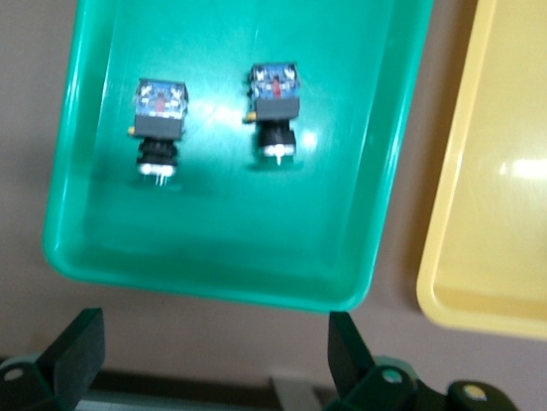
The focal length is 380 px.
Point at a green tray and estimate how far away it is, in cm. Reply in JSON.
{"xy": [246, 228], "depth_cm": 31.5}
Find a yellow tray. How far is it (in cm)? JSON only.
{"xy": [491, 263], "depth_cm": 34.4}
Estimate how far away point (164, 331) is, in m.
0.317
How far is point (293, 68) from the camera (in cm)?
28.0
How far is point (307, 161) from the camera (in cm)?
31.5
